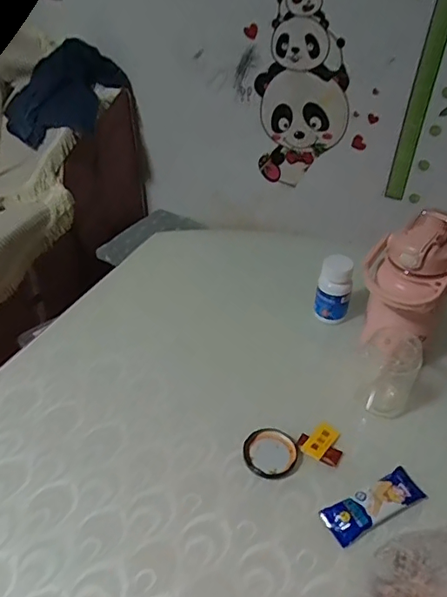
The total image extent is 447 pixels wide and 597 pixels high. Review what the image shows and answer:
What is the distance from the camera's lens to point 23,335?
1563 millimetres

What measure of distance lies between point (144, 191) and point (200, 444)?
147.3 centimetres

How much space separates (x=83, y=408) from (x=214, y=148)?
1.238 metres

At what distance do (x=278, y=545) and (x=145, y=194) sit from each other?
5.277ft

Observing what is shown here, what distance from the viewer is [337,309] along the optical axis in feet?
2.576

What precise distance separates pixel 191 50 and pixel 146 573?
1464 millimetres

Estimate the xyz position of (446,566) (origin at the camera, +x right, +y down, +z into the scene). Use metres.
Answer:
(0.143, 0.172, 0.330)

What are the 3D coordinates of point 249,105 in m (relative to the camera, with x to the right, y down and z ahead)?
(0.080, -0.598, 1.584)

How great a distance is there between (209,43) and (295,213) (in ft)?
1.942

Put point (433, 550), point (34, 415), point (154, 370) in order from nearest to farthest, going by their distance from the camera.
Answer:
1. point (433, 550)
2. point (34, 415)
3. point (154, 370)

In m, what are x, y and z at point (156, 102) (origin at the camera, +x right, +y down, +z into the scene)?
(-0.225, -0.664, 1.732)

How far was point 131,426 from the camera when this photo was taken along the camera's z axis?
26.33 inches

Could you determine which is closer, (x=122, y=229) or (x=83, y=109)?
(x=83, y=109)

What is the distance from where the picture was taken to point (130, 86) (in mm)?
1739

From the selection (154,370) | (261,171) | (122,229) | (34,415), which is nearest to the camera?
(34,415)

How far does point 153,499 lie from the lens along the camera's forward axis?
1.944ft

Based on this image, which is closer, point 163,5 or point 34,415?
point 34,415

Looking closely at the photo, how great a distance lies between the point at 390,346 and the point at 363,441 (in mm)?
135

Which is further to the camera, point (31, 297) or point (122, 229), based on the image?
point (122, 229)

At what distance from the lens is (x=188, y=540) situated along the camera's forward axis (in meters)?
0.560

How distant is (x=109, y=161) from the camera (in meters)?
1.805

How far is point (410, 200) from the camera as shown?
150.7cm

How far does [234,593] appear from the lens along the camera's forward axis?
0.523m
